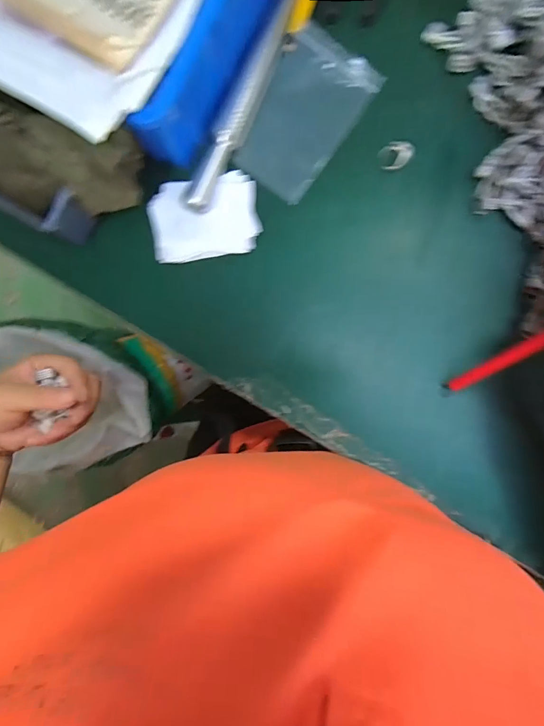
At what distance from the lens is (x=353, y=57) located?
29.8cm

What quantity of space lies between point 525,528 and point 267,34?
440 mm

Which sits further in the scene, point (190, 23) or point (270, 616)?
point (190, 23)

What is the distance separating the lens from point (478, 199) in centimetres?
29.1

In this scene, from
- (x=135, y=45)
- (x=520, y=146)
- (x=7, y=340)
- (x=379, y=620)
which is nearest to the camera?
(x=379, y=620)

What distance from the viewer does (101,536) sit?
15.8 cm

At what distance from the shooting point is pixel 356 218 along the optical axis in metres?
0.30

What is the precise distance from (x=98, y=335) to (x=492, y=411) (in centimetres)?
46.9

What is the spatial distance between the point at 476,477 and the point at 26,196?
409 mm

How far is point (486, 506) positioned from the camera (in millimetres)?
293

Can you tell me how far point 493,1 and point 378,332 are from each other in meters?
0.26

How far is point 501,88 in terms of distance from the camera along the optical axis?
28.7 cm

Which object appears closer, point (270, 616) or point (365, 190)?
point (270, 616)

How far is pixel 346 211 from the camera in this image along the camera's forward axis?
30.4 cm

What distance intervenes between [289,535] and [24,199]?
0.981 ft

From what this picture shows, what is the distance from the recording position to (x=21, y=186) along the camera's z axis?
10.64 inches

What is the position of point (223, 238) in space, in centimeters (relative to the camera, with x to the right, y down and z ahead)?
(-4.0, -10.3, 30.4)

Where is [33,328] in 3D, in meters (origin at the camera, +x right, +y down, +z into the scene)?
(-0.325, -0.047, 0.503)

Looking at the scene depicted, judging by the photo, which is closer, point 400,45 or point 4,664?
point 4,664

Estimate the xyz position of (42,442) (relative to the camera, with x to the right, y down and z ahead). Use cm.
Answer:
(-19.4, 6.7, 31.3)

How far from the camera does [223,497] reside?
0.18 m

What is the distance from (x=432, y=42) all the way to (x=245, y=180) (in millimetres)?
182

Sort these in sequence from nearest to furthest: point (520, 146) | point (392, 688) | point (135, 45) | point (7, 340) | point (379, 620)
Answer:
point (392, 688), point (379, 620), point (135, 45), point (520, 146), point (7, 340)
